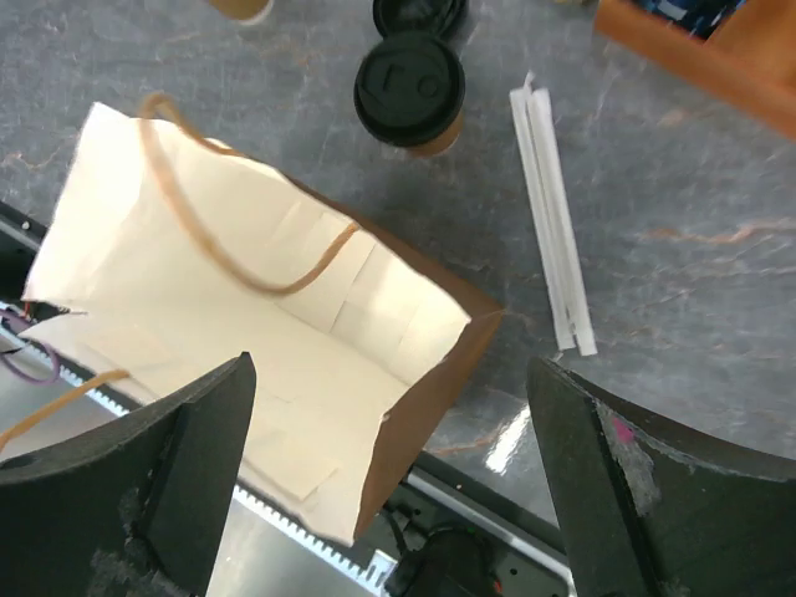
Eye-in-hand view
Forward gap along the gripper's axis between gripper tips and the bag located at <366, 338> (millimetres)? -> 204mm
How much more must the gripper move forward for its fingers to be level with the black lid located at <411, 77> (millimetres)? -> 286mm
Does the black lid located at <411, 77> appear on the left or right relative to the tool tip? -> right
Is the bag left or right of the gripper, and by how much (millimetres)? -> 26mm to the left
